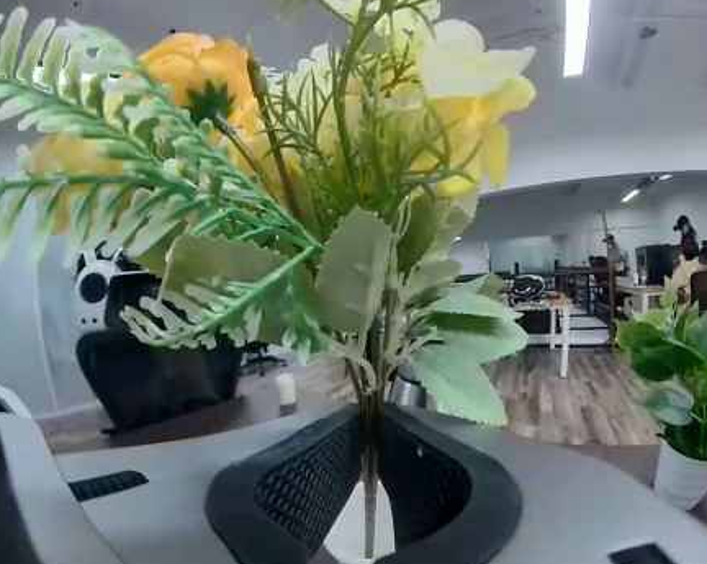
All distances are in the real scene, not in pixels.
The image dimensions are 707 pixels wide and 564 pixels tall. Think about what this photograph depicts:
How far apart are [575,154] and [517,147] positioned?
730 mm

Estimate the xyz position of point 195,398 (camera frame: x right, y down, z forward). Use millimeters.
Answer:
(-524, 378, 702)

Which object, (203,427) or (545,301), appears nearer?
(203,427)

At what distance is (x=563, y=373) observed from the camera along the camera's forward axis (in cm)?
177.4

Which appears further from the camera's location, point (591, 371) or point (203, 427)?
point (591, 371)

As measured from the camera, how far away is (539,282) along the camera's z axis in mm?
2001

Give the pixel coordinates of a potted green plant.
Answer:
[688,393]

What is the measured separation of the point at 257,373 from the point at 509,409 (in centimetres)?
305.1

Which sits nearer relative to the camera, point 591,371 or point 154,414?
point 154,414

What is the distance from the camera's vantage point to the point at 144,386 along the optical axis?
57.6 centimetres

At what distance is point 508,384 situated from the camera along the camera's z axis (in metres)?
1.90

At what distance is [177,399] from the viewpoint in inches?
25.93

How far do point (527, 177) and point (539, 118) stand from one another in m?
0.82

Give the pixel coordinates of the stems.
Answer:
[365,468]

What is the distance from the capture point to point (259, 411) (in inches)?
24.11

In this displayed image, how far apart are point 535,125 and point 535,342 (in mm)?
2854

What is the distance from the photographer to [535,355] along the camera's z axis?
94.64 inches

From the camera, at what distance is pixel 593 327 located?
2465mm

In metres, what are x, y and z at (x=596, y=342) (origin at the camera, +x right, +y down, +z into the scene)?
(2.958, 0.732, 2.208)
